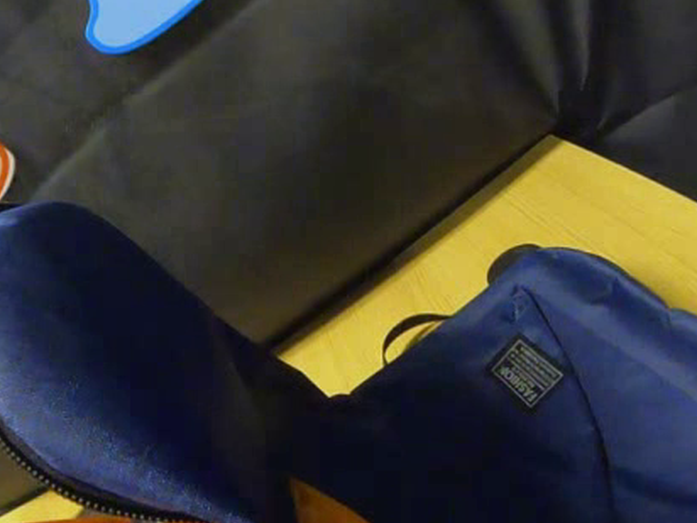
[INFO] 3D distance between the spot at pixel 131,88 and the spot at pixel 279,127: 0.117 metres.
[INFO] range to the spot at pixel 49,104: 0.333 metres.
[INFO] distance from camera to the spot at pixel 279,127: 0.395 metres.
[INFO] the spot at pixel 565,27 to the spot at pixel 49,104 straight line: 0.432 metres.
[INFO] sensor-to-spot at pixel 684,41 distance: 0.418 metres.
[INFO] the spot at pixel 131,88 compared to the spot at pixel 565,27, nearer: The spot at pixel 131,88.
